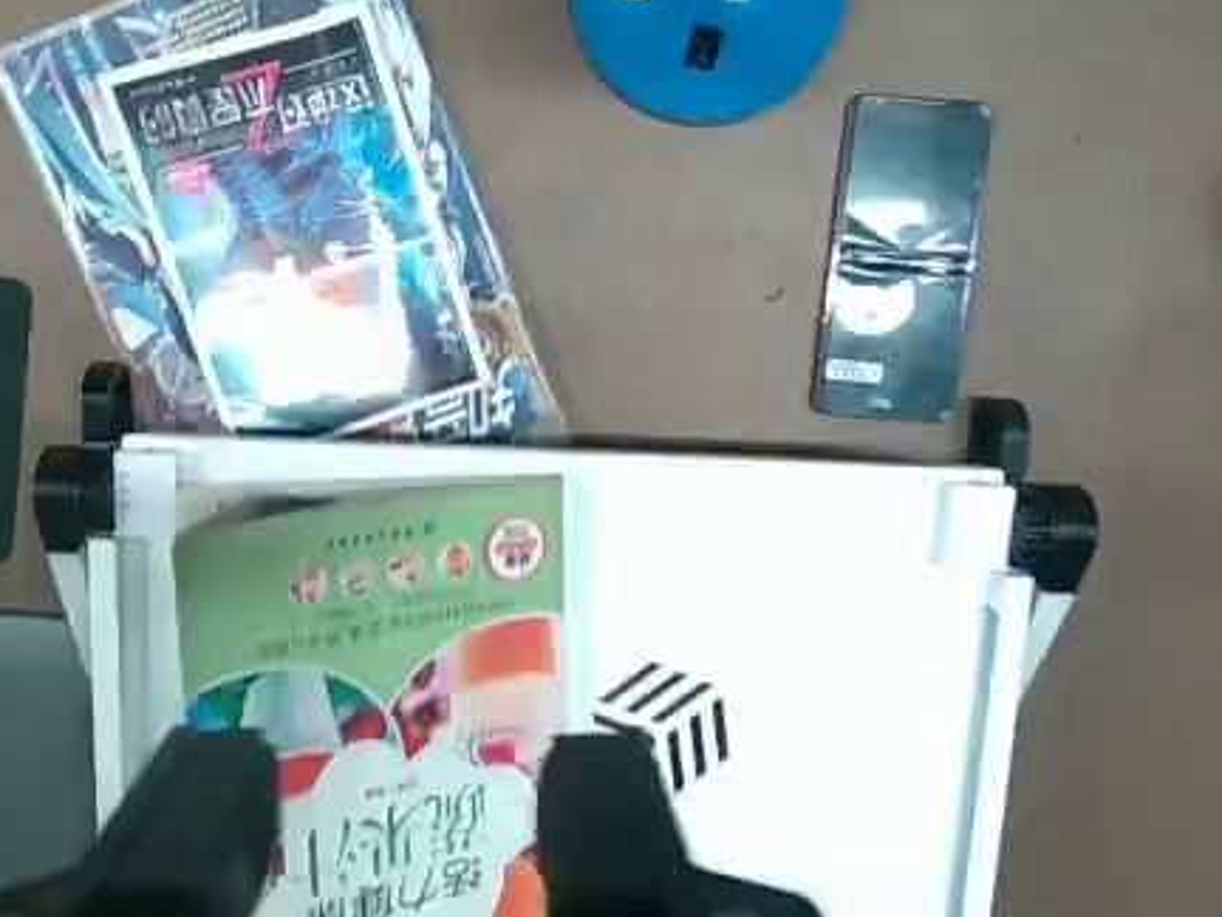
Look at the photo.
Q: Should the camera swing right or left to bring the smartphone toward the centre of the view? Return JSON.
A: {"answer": "right"}
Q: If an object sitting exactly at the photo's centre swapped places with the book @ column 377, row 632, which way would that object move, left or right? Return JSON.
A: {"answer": "left"}
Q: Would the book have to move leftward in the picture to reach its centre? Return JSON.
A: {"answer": "no"}
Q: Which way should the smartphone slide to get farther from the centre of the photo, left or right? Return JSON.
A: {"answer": "right"}
